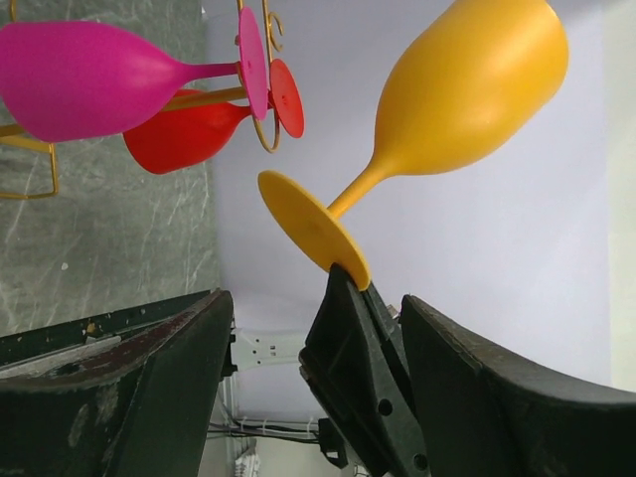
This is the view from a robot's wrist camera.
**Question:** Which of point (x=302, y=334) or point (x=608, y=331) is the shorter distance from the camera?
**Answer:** Point (x=302, y=334).

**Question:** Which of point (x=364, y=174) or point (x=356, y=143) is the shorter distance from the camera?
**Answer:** Point (x=364, y=174).

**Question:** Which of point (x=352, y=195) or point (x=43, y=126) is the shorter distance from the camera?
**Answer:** Point (x=352, y=195).

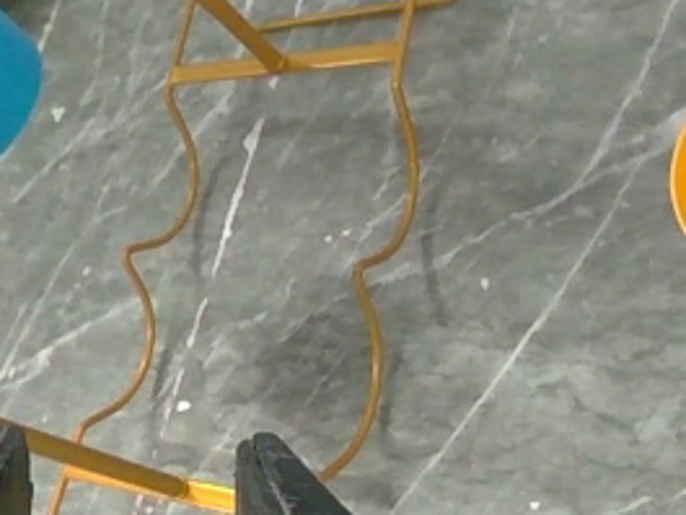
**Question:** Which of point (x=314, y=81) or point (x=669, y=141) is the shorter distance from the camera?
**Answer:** Point (x=669, y=141).

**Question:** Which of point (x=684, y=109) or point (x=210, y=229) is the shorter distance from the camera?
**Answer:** Point (x=684, y=109).

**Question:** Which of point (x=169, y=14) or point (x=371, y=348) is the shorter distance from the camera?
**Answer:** Point (x=371, y=348).

